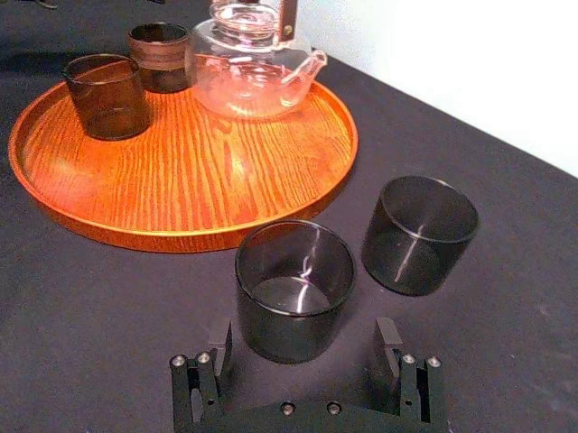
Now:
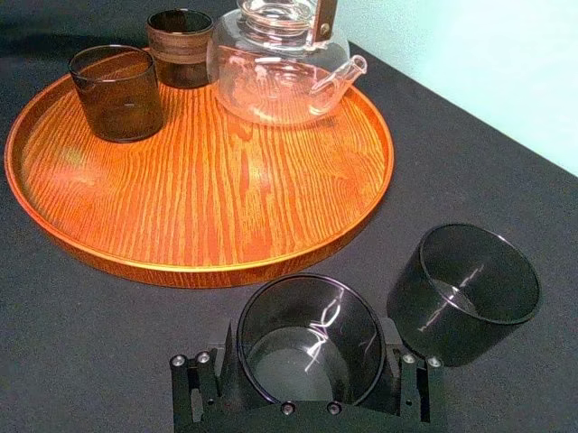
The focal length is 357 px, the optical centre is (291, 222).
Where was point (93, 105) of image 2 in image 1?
[86, 108]
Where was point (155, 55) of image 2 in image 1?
[138, 63]
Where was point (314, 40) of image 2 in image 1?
[280, 40]
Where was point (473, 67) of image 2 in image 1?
[420, 60]
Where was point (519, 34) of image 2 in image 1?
[454, 30]
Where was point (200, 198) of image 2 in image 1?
[190, 180]
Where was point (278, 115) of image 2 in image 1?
[253, 109]
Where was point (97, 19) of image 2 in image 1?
[76, 38]
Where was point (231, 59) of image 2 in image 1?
[208, 62]
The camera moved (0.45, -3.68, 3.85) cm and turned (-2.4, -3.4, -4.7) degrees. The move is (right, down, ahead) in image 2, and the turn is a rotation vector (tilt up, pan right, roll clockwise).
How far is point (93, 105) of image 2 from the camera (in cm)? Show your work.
Match in image 1: (86, 108)
Lens distortion: small
Without the rotation = (86, 108) rotated by (2.4, 3.4, 4.7) degrees = (121, 80)
Shift in x = 121 − 93 = 28 px
Pixels from centre = 121 − 291 = -170 px
Depth = (focal length × move right − pixels from centre × move ahead) ÷ shift = (357 × 0.45 − (-170) × 3.85) ÷ 28 = (160.65 − (-654.5)) ÷ 28 = 815.15 ÷ 28 = 29.1 cm
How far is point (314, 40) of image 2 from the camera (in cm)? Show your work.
Match in image 1: (280, 40)
Lens distortion: small
Without the rotation = (280, 40) rotated by (2.4, 3.4, 4.7) degrees = (317, 21)
Shift in y = 21 − 40 = -19 px
Pixels from centre = 21 − 222 = -201 px
Depth = (focal length × move down − pixels from centre × move ahead) ÷ shift = (357 × (-3.68) − (-201) × 3.85) ÷ (-19) = (-1313.76 − (-773.85)) ÷ (-19) = -539.91 ÷ (-19) = 28.4 cm
